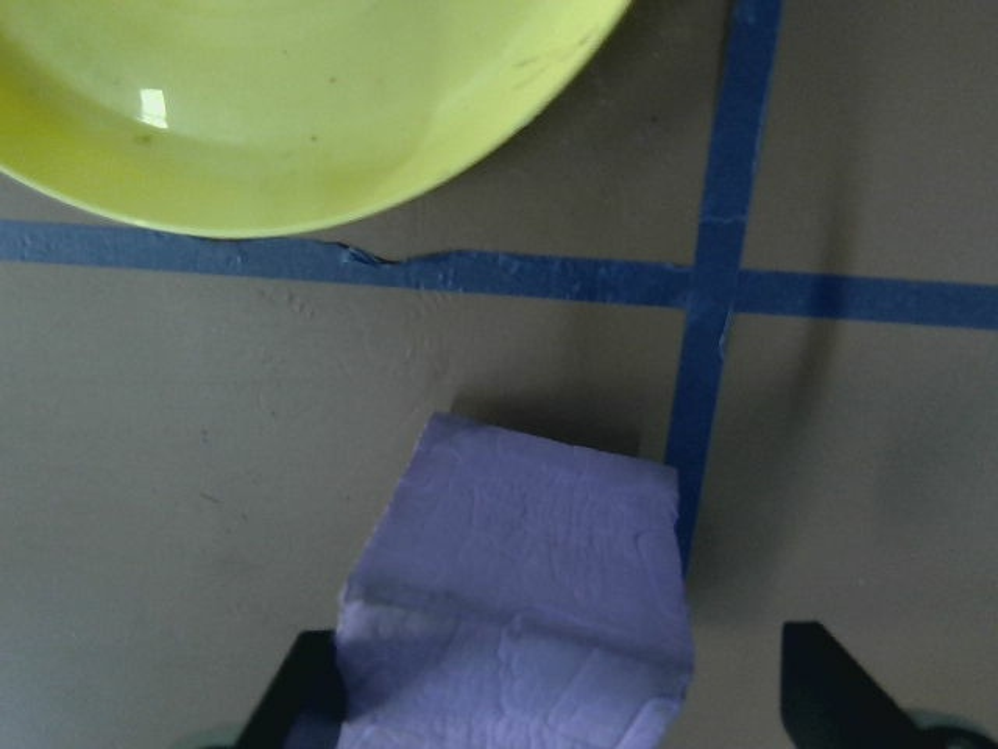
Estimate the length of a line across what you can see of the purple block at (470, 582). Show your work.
Physical size: about 5.9 cm
Edges: (348, 582), (680, 582)
Apparent size = 680 - 348 = 332 px
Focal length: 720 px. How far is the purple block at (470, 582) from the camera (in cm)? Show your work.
Distance = focal length * physical size / apparent size = 720 * 5.9 / 332 = 12.8 cm
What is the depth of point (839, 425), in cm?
16.7
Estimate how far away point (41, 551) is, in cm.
20.8
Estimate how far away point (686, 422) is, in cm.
17.1
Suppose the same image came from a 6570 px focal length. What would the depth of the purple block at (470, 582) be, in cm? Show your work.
Distance = focal length * physical size / apparent size = 6570 * 5.9 / 332 = 116.8 cm
